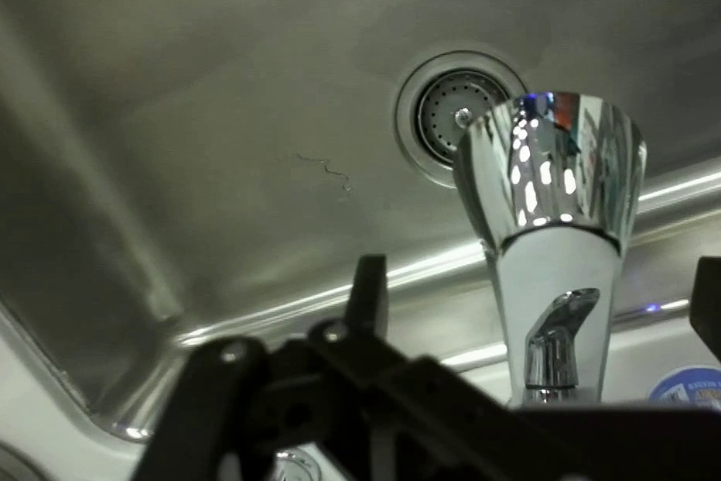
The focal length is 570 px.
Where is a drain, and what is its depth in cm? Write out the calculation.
Location: (463, 82)
Endpoints: (409, 160), (488, 55)
Size in the image = sqrt((488 - 409)**2 + (160 - 55)**2) = 131 px
Actual size ~ 11.0 cm
Distance = focal length * actual size / size in the image = 570 * 11.0 / 131 = 47.9 cm
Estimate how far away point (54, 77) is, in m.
0.48
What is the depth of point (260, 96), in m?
0.48
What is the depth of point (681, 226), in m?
0.43
